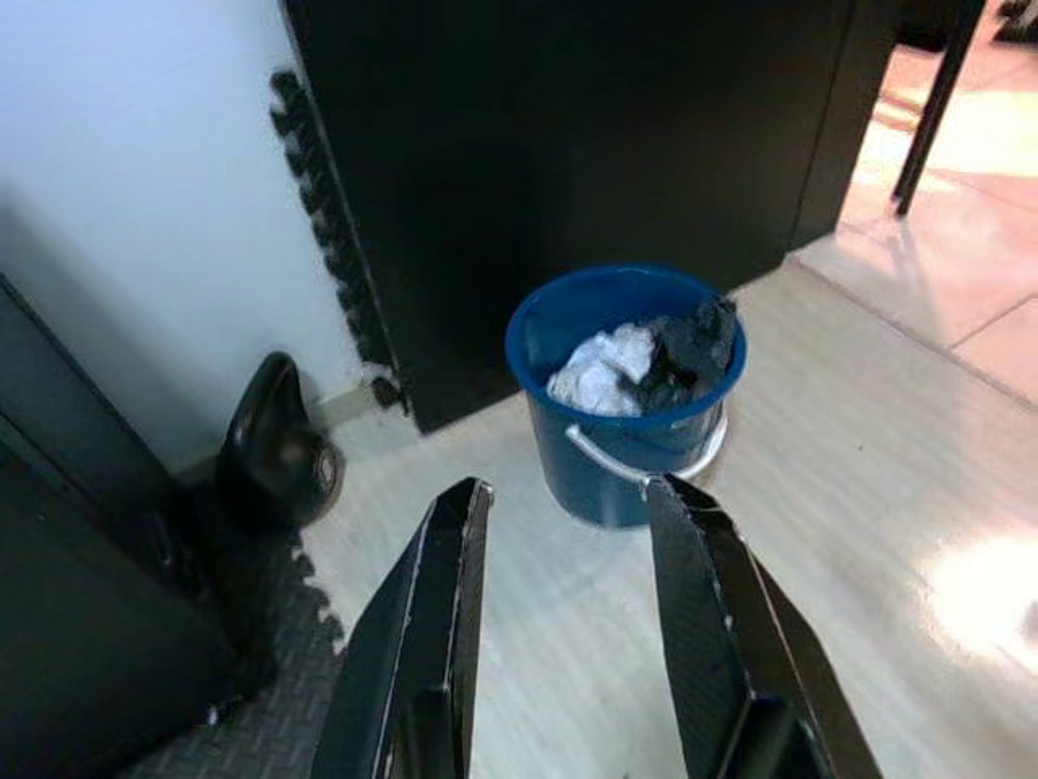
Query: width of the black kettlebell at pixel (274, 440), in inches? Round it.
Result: approx. 6 inches
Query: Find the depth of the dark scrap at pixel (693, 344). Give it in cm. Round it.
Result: approx. 87 centimetres
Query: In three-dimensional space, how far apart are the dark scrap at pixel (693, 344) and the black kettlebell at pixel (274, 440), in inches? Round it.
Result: approx. 23 inches
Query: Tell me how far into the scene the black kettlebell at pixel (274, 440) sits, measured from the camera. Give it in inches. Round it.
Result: approx. 36 inches
